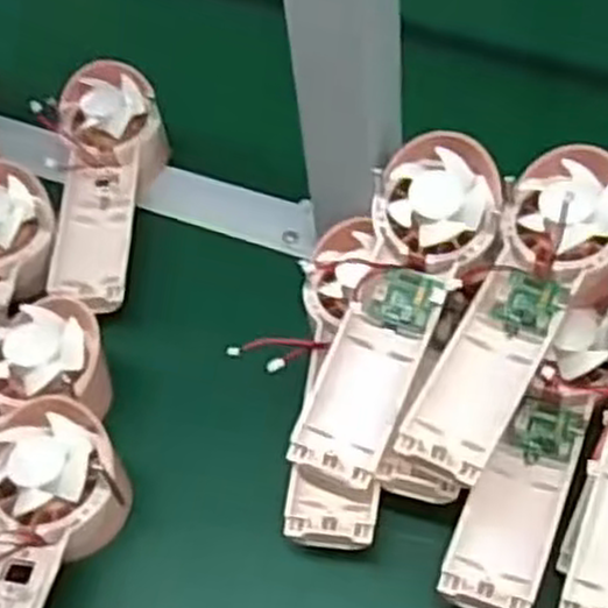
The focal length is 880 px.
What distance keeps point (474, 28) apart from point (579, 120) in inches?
5.84

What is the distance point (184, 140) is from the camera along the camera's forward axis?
1262mm

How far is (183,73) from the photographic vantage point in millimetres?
1230

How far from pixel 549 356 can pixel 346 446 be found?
0.11 m

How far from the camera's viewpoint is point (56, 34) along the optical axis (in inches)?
45.47

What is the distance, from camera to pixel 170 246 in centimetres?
54.7

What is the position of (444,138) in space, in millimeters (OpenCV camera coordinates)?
(70, -82, 438)

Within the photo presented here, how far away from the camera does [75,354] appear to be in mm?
460

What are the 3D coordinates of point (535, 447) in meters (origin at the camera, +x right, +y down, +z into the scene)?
(0.112, 0.070, 0.415)

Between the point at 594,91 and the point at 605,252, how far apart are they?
534 mm

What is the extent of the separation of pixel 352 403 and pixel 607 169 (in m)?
0.17

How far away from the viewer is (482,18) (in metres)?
0.86

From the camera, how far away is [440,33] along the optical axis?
2.830 feet

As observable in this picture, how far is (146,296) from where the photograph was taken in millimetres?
523

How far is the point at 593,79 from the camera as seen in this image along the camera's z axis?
88.8cm

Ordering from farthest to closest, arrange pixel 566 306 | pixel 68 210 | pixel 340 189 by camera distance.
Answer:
1. pixel 68 210
2. pixel 340 189
3. pixel 566 306

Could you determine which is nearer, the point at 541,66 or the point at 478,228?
the point at 478,228

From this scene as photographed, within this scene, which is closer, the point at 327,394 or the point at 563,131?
the point at 327,394

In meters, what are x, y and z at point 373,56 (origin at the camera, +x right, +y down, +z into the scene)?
(0.033, -0.116, 0.425)

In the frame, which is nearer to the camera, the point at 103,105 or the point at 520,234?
the point at 520,234

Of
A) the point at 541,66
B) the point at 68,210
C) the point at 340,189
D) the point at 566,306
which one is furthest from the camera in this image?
the point at 541,66

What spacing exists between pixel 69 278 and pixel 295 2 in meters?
0.21

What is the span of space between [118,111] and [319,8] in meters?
0.21
